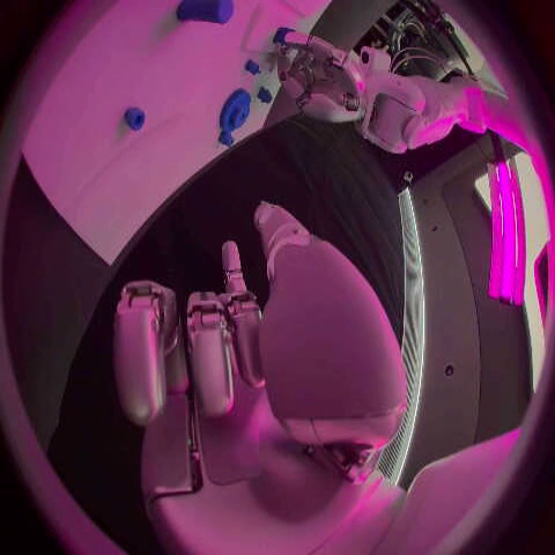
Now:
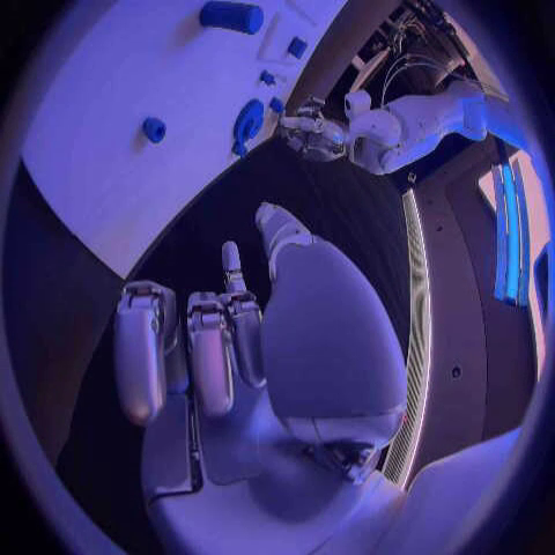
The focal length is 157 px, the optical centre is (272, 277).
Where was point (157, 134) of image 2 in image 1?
[137, 122]
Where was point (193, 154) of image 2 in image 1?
[177, 142]
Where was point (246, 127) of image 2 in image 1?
[233, 117]
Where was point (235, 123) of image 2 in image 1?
[220, 112]
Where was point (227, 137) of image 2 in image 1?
[212, 125]
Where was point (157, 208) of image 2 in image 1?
[142, 195]
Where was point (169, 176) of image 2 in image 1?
[153, 163]
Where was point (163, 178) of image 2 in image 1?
[147, 166]
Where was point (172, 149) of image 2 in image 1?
[155, 137]
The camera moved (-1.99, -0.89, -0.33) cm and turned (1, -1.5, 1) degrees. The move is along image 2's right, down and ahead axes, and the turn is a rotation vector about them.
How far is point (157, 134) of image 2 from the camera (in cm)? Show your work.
Match in image 1: (137, 122)
Lens distortion: too large to triangulate
Estimated depth ≈ 7.4 cm
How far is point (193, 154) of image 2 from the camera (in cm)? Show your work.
Match in image 1: (177, 142)
Lens distortion: too large to triangulate
Estimated depth ≈ 15.7 cm
